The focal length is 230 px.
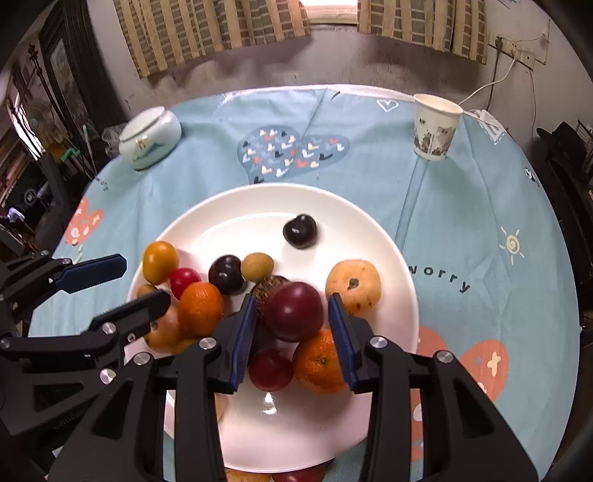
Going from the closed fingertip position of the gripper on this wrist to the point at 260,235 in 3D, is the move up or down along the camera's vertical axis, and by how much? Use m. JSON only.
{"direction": "up", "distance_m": 0.043}

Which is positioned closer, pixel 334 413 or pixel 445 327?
pixel 334 413

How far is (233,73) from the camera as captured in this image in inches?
31.81

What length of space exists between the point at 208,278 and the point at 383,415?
198 mm

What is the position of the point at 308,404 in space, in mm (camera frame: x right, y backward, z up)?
(12, -139, -122)

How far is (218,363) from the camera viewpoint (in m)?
0.07

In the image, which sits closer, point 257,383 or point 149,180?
point 257,383

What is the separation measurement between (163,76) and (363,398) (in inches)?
56.02

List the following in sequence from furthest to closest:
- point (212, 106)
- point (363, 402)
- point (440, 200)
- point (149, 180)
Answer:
point (212, 106)
point (149, 180)
point (440, 200)
point (363, 402)

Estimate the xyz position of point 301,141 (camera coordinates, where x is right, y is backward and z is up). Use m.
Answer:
(0.012, -0.312, 0.148)

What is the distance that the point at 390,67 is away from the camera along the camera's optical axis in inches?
24.90

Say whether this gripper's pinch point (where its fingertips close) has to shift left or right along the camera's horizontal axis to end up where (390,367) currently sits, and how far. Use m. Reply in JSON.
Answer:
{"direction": "right", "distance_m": 0.031}

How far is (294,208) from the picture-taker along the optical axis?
0.22 meters

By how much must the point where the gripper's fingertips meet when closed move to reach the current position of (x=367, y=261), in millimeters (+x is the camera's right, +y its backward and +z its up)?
(55, -37, 22)

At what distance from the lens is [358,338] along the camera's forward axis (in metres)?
0.08

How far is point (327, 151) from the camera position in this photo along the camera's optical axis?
29.6 cm

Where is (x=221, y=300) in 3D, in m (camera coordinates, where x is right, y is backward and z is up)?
(-0.055, -0.165, -0.044)

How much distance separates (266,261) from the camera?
188 mm

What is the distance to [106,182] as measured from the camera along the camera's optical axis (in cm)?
35.4

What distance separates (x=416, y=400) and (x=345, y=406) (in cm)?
5.9

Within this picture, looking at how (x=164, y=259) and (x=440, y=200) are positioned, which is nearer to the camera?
(x=164, y=259)

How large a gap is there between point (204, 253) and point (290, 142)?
206 mm

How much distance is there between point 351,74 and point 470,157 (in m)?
0.71

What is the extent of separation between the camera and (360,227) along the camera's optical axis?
191 millimetres

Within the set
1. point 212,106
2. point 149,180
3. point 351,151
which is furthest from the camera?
point 212,106

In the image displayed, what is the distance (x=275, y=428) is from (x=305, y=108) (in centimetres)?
45.3

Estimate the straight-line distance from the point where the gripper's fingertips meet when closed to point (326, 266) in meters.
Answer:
0.08
